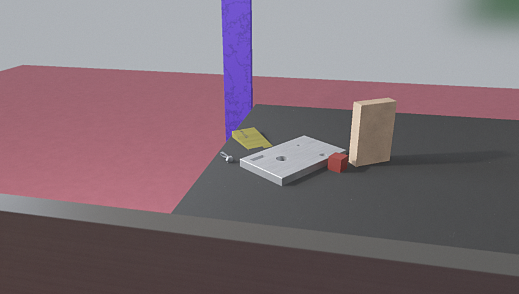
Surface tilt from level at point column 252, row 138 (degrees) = 9
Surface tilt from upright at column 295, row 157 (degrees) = 90
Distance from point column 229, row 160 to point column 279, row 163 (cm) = 9.8
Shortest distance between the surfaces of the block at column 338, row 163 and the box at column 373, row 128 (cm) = 1.8
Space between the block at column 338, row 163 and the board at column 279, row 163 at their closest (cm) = 0.7
